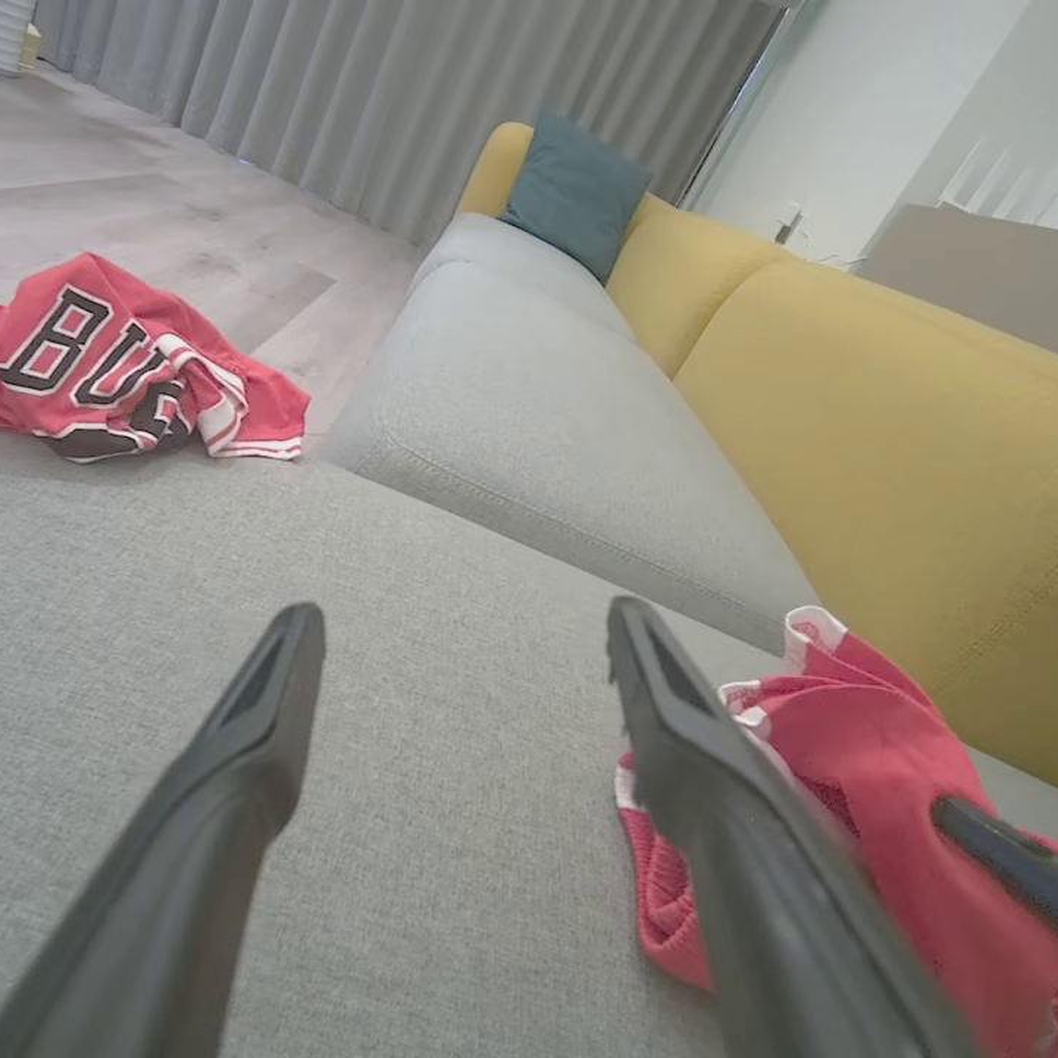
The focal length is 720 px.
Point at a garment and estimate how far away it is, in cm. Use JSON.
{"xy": [93, 365], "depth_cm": 34.4}
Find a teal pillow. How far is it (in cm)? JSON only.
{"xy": [576, 193], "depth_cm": 252.9}
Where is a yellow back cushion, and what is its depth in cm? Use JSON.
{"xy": [1046, 534], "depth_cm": 63.0}
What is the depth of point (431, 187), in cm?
342.9
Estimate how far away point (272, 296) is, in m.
1.90
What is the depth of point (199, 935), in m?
0.06
